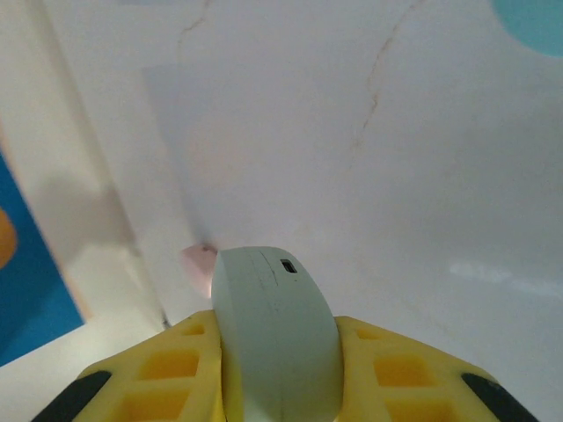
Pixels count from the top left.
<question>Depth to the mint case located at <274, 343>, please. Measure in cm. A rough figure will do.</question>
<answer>Roughly 7 centimetres from the viewpoint.</answer>
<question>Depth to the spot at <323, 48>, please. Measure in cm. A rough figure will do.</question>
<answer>Roughly 14 centimetres from the viewpoint.</answer>
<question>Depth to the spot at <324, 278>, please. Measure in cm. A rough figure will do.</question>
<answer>Roughly 20 centimetres from the viewpoint.</answer>
